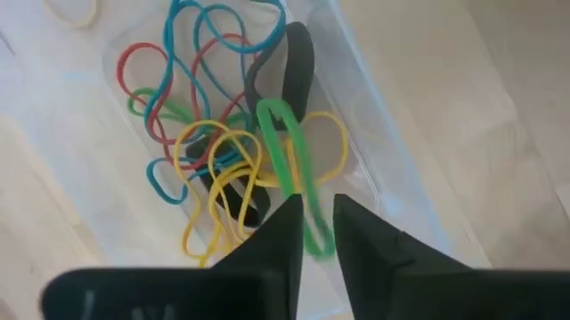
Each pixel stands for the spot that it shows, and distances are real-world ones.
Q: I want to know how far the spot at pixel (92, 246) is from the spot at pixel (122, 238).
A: 2.5 centimetres
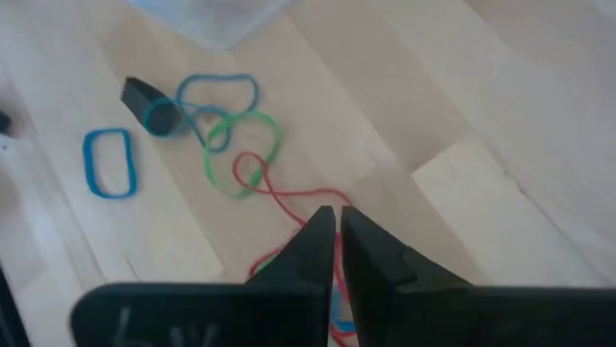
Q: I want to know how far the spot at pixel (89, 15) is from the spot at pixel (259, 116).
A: 19.4 centimetres
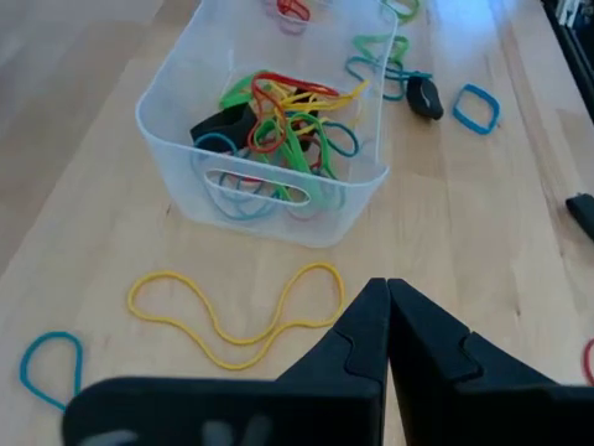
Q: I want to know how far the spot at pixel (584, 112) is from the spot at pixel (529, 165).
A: 14.0 centimetres
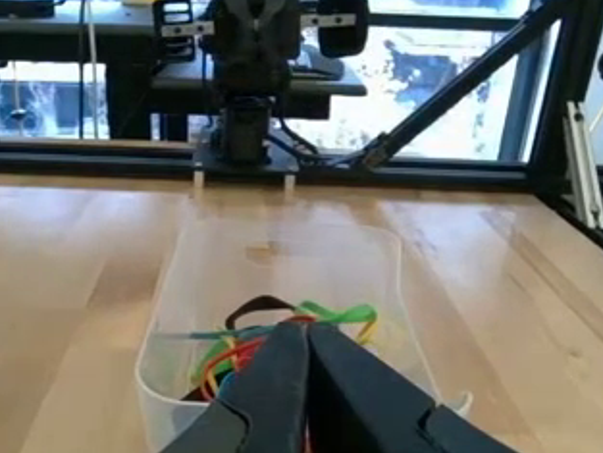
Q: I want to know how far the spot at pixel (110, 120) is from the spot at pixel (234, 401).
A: 111.9 centimetres
